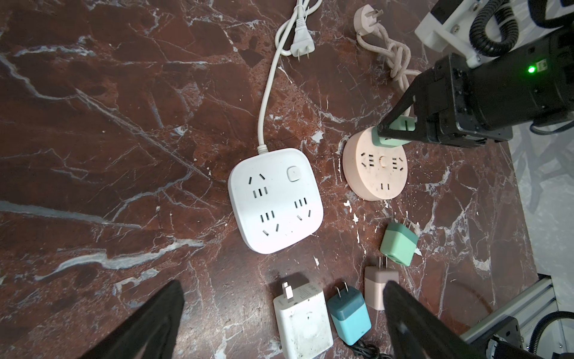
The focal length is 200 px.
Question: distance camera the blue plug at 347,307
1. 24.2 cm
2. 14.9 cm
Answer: 1.

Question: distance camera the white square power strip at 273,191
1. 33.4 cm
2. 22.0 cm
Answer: 2.

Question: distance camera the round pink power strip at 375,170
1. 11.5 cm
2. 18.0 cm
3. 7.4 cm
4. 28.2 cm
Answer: 4.

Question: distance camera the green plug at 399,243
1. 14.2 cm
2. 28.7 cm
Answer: 2.

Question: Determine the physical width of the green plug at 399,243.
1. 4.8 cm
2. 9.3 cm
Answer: 1.

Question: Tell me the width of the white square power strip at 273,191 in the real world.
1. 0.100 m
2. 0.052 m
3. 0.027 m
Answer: 1.

